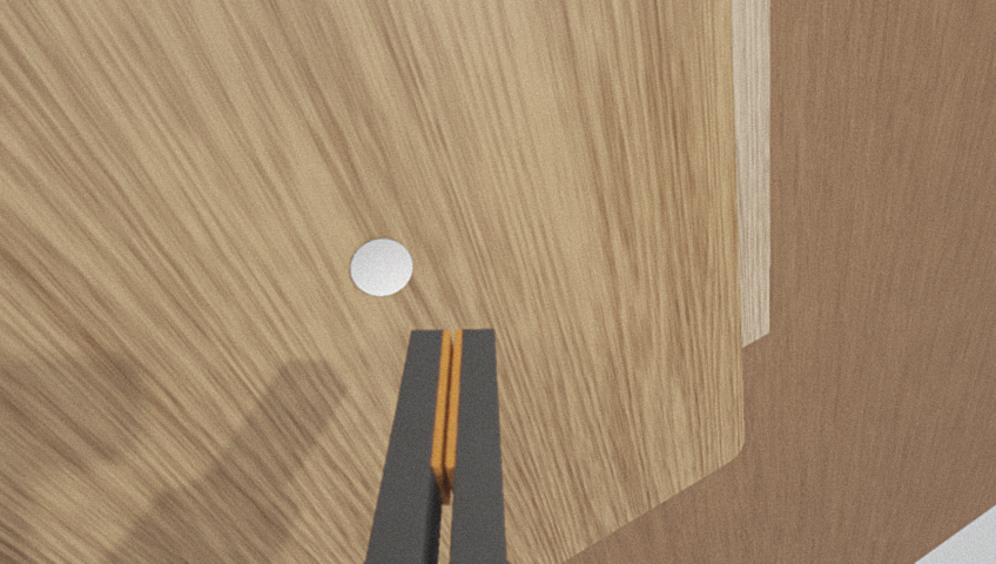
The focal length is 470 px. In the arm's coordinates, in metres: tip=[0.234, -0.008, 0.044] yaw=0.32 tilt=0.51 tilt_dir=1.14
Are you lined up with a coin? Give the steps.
Coin: at (381, 267)
Going straight down, the gripper lands at: (397, 244)
Offset right in the image: about -0.007 m
Offset up in the image: about -0.009 m
Image right, in the arm's axes = (cos(yaw), sin(yaw)) = (cos(0.32), sin(0.32)) = (0.949, 0.315)
Image up, in the arm's axes = (-sin(yaw), cos(yaw)) = (-0.315, 0.949)
Move = offset right * image right + offset up * image up = -0.007 * (0.949, 0.315) + (-0.009) * (-0.315, 0.949) = (-0.004, -0.011) m
Target = tip + move = (0.234, -0.008) + (-0.004, -0.011) = (0.230, -0.019) m
Length of the move = sqrt((-0.004)^2 + (-0.011)^2) = 0.012 m
Lined up (within 0.02 m)? 0.012 < 0.02, so yes
